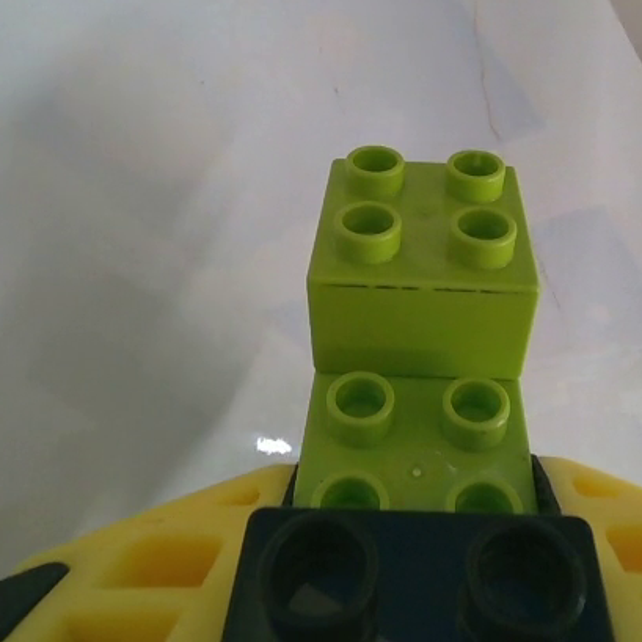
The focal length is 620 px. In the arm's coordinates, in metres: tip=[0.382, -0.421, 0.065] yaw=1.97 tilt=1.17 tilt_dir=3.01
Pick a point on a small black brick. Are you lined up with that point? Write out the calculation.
Small black brick: pixel (421, 573)
Where the gripper would land if lowered vertically: (416, 495)
Gap right in the picture ≈ -0.026 m
Gap up in the picture ≈ -0.011 m
Picture right, in the arm's axes = (cos(yaw), sin(yaw)) = (cos(1.97), sin(1.97)) = (-0.389, 0.921)
Picture up, in the arm's axes = (-sin(yaw), cos(yaw)) = (-0.921, -0.389)
Move = gap right · picture right + gap up · picture up = -0.026 · (-0.389, 0.921) + (-0.011) · (-0.921, -0.389) = (0.020, -0.020) m
Goal = tip + move = (0.382, -0.421) + (0.020, -0.020) = (0.402, -0.441) m
Distance to move = √(0.020² + (-0.020)²) = 0.028 m
Lined up (within 0.02 m)? 0.028 ≥ 0.02, so no
